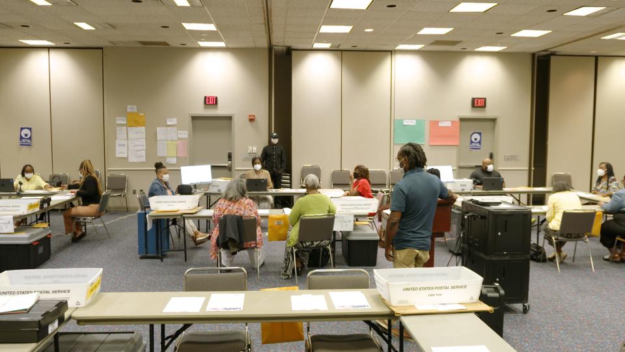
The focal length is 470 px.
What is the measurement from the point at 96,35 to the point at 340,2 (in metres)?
5.10

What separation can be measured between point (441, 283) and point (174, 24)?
7128 mm

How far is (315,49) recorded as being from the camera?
10500 millimetres

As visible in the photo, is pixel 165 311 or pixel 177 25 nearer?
pixel 165 311

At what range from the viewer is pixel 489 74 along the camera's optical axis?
10.9 metres

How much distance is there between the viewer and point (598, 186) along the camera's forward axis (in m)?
8.57

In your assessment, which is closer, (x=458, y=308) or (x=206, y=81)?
(x=458, y=308)

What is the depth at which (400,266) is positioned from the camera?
151 inches

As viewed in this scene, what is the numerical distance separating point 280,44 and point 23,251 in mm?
6232

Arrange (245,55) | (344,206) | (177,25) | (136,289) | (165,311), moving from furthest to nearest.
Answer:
(245,55) → (177,25) → (344,206) → (136,289) → (165,311)

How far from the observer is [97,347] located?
2570 millimetres

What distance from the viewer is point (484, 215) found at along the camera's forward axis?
440 cm

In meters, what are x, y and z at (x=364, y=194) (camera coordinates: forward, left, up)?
(6.93, -0.76, -0.27)

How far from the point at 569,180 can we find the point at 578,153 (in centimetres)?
73

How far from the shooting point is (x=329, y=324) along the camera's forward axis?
4.20m

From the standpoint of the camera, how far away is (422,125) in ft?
35.5

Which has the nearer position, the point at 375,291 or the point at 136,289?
the point at 375,291

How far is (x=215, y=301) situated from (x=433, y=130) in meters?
8.92

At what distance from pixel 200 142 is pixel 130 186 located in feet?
5.99

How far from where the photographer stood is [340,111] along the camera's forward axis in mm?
10672

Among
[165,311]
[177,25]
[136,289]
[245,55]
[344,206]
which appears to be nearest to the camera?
[165,311]

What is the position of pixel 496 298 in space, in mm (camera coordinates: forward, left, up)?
(3129, -1212, -804)

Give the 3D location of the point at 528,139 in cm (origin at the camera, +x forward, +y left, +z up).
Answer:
(1108, -505, 84)
